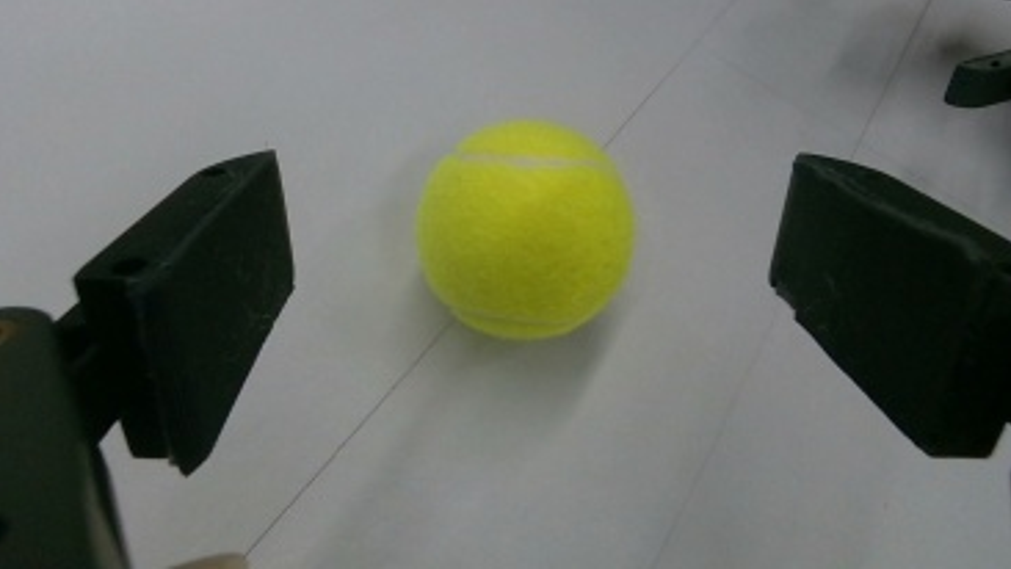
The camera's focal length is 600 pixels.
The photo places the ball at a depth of 157 mm.
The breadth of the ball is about 62 mm.
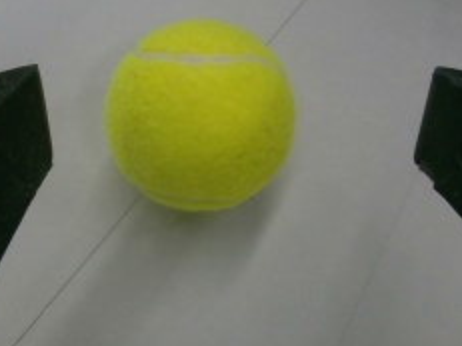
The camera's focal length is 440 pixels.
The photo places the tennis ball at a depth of 126 mm.
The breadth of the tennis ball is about 61 mm.
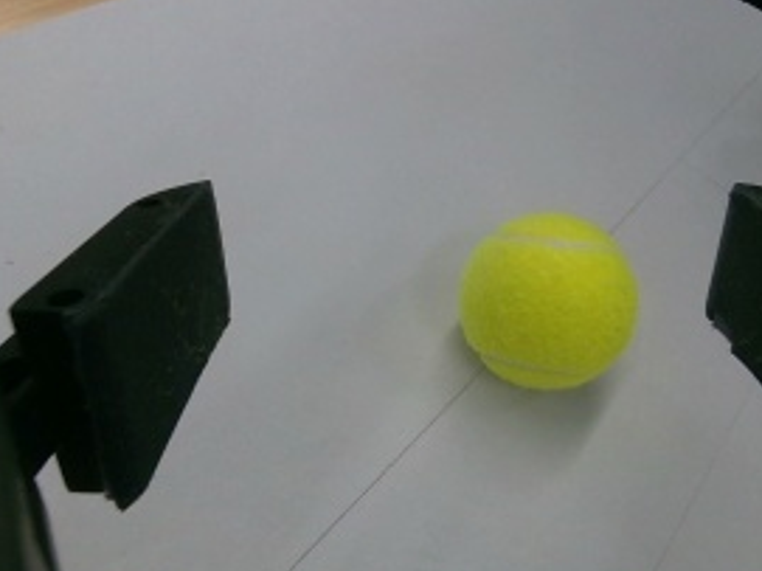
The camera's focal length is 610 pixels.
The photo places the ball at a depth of 204 mm.
